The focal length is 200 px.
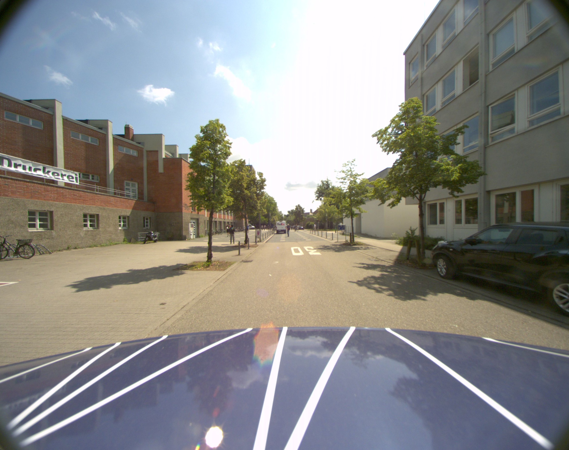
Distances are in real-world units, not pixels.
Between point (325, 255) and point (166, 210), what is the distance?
61.5 ft

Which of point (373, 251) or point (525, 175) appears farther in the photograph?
point (373, 251)

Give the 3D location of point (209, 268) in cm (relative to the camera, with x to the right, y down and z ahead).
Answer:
(-299, 162, 783)

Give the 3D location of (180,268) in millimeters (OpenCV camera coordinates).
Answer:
(-4257, 1690, 8136)

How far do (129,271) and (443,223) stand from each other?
19.0m

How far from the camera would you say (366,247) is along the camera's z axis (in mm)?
14928

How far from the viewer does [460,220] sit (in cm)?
1244

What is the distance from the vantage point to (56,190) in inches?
483

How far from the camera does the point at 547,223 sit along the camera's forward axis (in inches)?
313

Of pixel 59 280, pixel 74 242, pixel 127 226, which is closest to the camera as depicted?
pixel 59 280

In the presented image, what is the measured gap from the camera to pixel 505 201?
10209 mm

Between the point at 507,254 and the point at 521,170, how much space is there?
7754mm

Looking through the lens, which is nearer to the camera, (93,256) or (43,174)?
(93,256)

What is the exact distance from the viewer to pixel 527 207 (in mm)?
10242

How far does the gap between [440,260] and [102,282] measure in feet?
33.7

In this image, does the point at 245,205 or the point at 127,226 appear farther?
the point at 127,226

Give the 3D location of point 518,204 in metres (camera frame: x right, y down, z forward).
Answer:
(10.40, -1.03, 8.93)

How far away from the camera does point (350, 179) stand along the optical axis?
48.7 ft

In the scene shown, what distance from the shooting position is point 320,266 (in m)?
8.21

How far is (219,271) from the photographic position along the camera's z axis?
25.6ft

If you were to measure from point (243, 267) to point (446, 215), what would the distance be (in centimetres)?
1319

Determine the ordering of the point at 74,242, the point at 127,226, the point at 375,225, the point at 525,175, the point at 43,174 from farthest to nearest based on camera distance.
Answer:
the point at 375,225
the point at 127,226
the point at 74,242
the point at 43,174
the point at 525,175

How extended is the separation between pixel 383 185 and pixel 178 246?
15825mm
